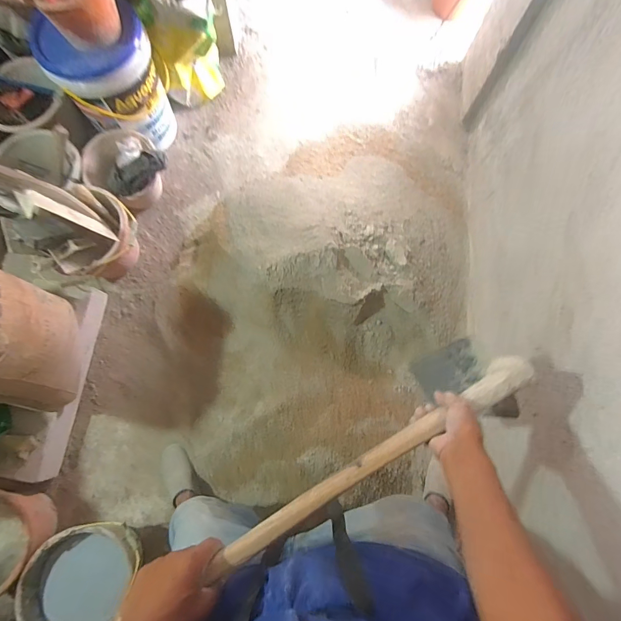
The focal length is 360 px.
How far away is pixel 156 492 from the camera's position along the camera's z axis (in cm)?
115.6

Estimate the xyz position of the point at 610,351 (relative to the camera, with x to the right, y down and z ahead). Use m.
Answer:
(0.543, 0.075, 0.664)

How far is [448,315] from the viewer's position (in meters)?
1.252

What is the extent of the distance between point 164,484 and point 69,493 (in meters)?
0.286

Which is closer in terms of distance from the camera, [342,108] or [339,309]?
[339,309]

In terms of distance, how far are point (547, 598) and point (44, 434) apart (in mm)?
1241

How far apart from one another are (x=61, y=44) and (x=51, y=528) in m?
1.401

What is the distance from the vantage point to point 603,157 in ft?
2.443

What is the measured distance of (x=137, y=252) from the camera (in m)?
1.313

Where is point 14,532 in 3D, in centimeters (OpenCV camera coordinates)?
(-76.3, 57.4, 91.3)

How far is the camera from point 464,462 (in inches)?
18.69

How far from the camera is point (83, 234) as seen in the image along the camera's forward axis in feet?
3.404

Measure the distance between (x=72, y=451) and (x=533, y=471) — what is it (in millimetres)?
1329

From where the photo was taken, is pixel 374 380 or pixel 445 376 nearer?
pixel 445 376

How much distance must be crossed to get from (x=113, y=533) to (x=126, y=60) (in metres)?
1.308

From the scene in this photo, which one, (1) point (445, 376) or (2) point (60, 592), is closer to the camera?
(1) point (445, 376)

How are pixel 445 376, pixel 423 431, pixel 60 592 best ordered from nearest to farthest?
1. pixel 423 431
2. pixel 445 376
3. pixel 60 592

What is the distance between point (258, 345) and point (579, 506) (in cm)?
86.9

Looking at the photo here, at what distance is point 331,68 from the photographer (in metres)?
1.527

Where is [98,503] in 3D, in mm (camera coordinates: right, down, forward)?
(-658, 601, 1106)

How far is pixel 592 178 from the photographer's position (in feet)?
2.517

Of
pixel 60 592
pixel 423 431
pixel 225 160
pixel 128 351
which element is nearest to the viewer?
pixel 423 431

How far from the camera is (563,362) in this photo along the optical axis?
779mm
